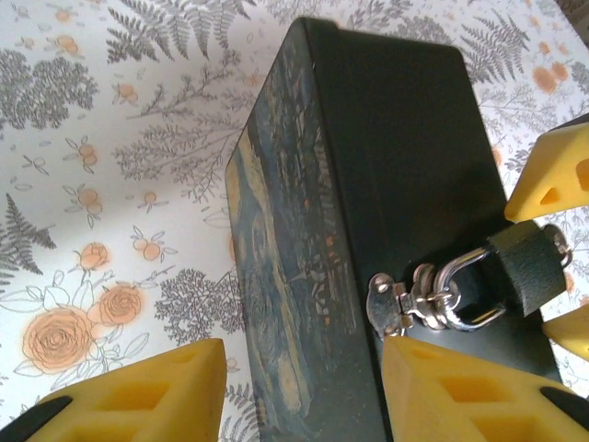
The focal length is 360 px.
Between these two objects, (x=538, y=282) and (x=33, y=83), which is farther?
(x=33, y=83)

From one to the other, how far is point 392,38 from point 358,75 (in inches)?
1.24

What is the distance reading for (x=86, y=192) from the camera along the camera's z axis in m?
0.264

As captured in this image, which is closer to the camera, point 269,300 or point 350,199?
point 350,199

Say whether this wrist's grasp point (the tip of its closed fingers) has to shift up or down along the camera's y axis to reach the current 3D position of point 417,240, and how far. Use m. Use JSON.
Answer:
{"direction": "up", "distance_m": 0.027}

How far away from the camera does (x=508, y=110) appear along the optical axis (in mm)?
442

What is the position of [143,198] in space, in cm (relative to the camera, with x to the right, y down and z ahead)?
(-11.9, -1.8, 27.6)

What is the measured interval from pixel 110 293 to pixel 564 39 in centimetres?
67.1

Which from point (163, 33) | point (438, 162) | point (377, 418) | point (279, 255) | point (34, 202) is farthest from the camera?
point (163, 33)

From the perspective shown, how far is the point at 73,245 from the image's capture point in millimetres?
252

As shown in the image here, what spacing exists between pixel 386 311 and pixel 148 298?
20.0 cm

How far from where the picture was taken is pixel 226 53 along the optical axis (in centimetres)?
33.3

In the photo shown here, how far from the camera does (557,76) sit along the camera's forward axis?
1.621 feet

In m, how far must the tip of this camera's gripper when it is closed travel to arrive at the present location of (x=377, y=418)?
0.042

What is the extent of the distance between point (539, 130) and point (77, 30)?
0.516 metres

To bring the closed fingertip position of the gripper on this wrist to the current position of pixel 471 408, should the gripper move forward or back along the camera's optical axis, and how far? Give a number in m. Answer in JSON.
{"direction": "back", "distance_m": 0.035}

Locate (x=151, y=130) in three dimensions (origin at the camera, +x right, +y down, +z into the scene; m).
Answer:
(-0.119, -0.075, 0.291)

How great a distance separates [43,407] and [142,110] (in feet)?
0.904

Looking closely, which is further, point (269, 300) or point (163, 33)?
point (163, 33)

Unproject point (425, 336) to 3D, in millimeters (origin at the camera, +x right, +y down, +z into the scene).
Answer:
(44, 40, 123)

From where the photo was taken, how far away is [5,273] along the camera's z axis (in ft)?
0.772

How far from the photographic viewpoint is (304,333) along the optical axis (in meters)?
0.164

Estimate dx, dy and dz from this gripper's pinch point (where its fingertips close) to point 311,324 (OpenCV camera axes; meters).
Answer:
(0.004, 0.010, 0.062)

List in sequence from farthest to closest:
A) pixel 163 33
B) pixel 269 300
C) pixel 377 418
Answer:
pixel 163 33 > pixel 269 300 > pixel 377 418

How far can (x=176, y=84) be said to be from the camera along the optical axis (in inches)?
12.15

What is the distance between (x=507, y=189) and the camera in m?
0.406

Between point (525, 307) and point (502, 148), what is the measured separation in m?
0.354
